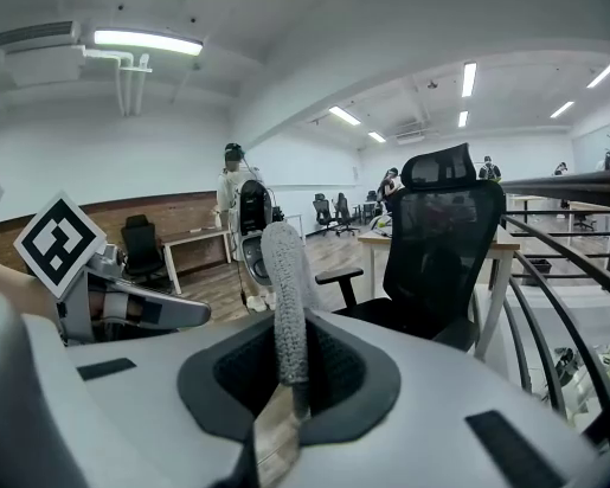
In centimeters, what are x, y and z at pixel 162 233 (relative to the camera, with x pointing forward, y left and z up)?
(239.5, 227.2, 11.2)

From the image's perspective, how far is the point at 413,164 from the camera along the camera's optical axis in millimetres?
695

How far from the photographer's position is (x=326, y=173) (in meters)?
5.077

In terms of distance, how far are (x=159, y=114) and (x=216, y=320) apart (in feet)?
10.529

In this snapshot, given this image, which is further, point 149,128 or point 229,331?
point 149,128

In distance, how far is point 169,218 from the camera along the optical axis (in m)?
2.449

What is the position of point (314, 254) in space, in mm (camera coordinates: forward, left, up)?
(3403, -181, -195)

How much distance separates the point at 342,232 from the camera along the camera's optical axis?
5.042m

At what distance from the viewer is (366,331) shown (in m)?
0.080

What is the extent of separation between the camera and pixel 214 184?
113.18 inches

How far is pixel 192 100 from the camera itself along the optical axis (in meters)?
2.245

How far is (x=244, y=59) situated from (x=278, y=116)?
1.147m

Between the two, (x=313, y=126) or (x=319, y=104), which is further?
(x=313, y=126)

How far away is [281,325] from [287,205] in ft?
13.893

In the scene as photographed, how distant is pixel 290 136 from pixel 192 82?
2570 millimetres

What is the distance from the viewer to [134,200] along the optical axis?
1.998 m

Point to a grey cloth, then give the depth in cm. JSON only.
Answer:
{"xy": [281, 295], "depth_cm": 9.9}

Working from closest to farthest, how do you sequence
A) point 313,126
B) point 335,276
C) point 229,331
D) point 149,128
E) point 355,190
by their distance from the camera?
point 229,331, point 335,276, point 149,128, point 313,126, point 355,190
